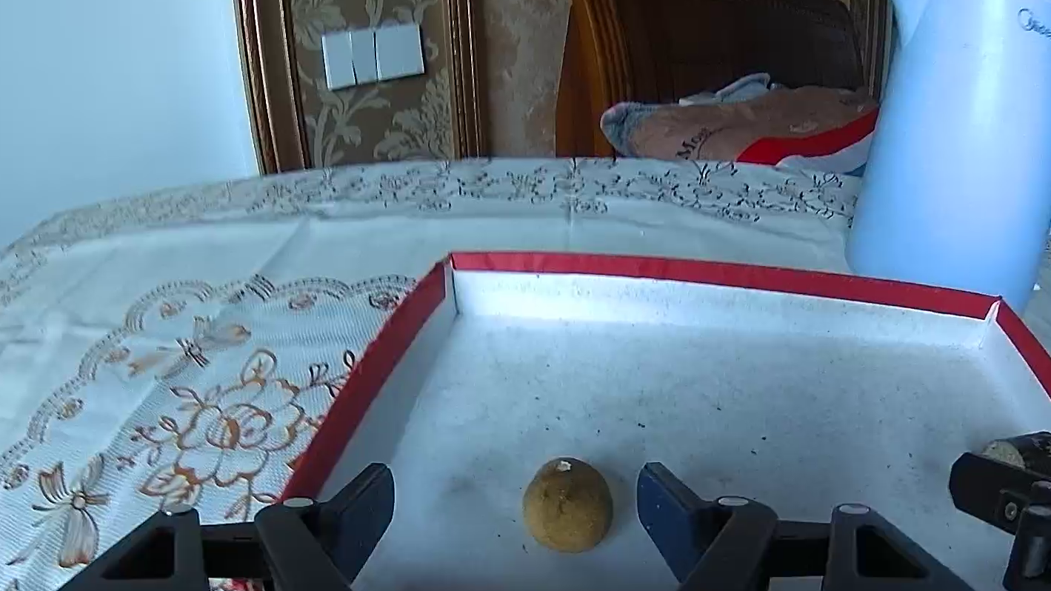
Q1. I'd like to know the width of the small round fruit. A rough figure will do. Write numbers in words.
A1. Three centimetres

Q2. Depth reading at the shallow box lid? A rough figure will do. Write numbers in words.
A2. Twenty-one centimetres

Q3. Give me the depth of the small round fruit. A rough figure will do. Write numbers in words.
A3. Sixteen centimetres

